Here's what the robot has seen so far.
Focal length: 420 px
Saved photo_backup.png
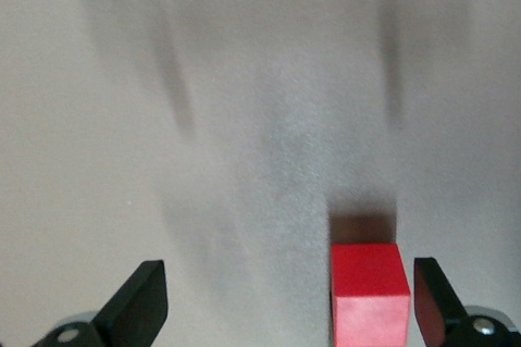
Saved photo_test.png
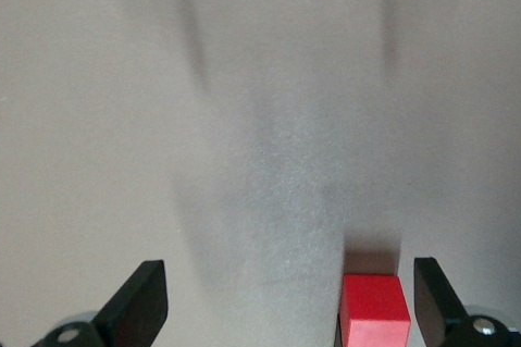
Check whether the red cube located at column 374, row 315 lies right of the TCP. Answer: yes
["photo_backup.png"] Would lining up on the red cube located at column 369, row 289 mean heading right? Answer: yes
